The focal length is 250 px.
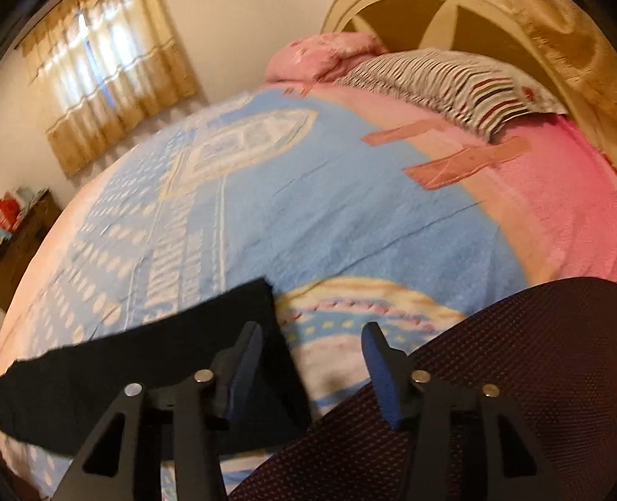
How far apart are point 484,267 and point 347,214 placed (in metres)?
0.150

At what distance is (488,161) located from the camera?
10.97 inches

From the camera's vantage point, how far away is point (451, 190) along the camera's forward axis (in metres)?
0.252

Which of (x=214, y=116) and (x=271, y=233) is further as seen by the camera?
(x=214, y=116)

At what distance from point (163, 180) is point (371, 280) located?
514 millimetres

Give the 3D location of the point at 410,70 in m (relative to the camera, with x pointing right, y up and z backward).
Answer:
(0.245, 0.444, -0.451)

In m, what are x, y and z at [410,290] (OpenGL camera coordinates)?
(0.083, -0.031, -0.188)

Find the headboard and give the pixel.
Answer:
(448, 17)

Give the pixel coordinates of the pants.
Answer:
[145,368]

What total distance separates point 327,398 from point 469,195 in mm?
257

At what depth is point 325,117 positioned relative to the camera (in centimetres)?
49.6

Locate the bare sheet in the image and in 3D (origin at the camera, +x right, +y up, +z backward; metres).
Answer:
(327, 228), at (0.019, 0.023, -0.255)

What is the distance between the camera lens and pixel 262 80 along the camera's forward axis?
5.898ft

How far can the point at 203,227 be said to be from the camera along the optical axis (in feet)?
1.014

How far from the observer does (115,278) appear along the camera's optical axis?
28.7cm

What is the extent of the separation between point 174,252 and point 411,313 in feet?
0.916

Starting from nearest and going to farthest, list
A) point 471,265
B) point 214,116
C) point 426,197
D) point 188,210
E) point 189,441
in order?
1. point 189,441
2. point 471,265
3. point 426,197
4. point 188,210
5. point 214,116

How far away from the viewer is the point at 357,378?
152 millimetres

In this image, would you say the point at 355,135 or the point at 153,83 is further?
the point at 153,83

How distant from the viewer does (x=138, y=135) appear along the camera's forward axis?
5.539 feet

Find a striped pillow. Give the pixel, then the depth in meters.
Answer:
(448, 90), 0.353 meters
